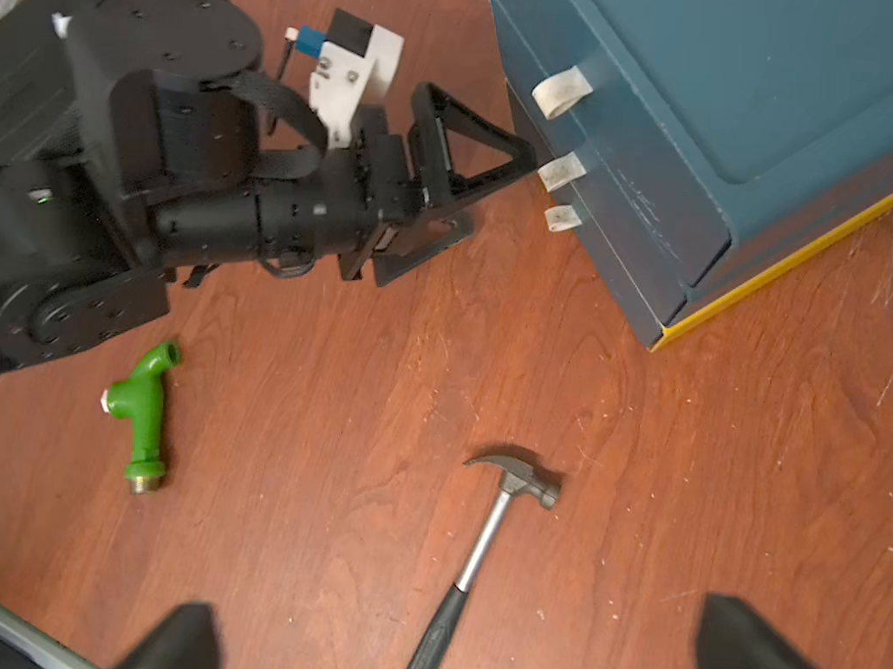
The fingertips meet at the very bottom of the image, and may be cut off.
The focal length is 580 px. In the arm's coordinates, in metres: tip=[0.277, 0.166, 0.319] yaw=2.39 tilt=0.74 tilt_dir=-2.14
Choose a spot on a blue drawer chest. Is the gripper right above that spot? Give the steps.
Blue drawer chest: at (873, 2)
Spot straight below the gripper: (540, 513)
Gap right in the image: about 0.125 m
Gap up in the image: about 0.168 m
Image right, in the arm's axes = (cos(yaw), sin(yaw)) = (cos(2.39), sin(2.39)) = (-0.731, 0.683)
Image up, in the arm's axes = (-sin(yaw), cos(yaw)) = (-0.683, -0.731)
Move = gap right * image right + gap up * image up = 0.125 * (-0.731, 0.683) + 0.168 * (-0.683, -0.731) = (-0.206, -0.037) m
Target = tip + move = (0.277, 0.166) + (-0.206, -0.037) = (0.071, 0.129) m
Distance to move = sqrt((-0.206)^2 + (-0.037)^2) = 0.209 m
Lined up (within 0.02 m)? 0.209 >= 0.02, so no
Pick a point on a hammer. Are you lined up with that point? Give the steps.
Hammer: at (472, 576)
Spot straight below the gripper: (540, 513)
Gap right in the image: about -0.045 m
Gap up in the image: about -0.038 m
Image right, in the arm's axes = (cos(yaw), sin(yaw)) = (cos(2.39), sin(2.39)) = (-0.731, 0.683)
Image up, in the arm's axes = (-sin(yaw), cos(yaw)) = (-0.683, -0.731)
Move = gap right * image right + gap up * image up = -0.045 * (-0.731, 0.683) + (-0.038) * (-0.683, -0.731) = (0.059, -0.003) m
Target = tip + move = (0.277, 0.166) + (0.059, -0.003) = (0.336, 0.163) m
Distance to move = sqrt(0.059^2 + (-0.003)^2) = 0.059 m
Lined up (within 0.02 m)? 0.059 >= 0.02, so no
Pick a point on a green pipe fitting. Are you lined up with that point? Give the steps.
Green pipe fitting: at (142, 417)
Spot straight below the gripper: (540, 513)
Gap right in the image: about -0.294 m
Gap up in the image: about 0.060 m
Image right, in the arm's axes = (cos(yaw), sin(yaw)) = (cos(2.39), sin(2.39)) = (-0.731, 0.683)
Image up, in the arm's axes = (-sin(yaw), cos(yaw)) = (-0.683, -0.731)
Move = gap right * image right + gap up * image up = -0.294 * (-0.731, 0.683) + 0.060 * (-0.683, -0.731) = (0.174, -0.245) m
Target = tip + move = (0.277, 0.166) + (0.174, -0.245) = (0.451, -0.079) m
Distance to move = sqrt(0.174^2 + (-0.245)^2) = 0.301 m
Lined up (within 0.02 m)? 0.301 >= 0.02, so no
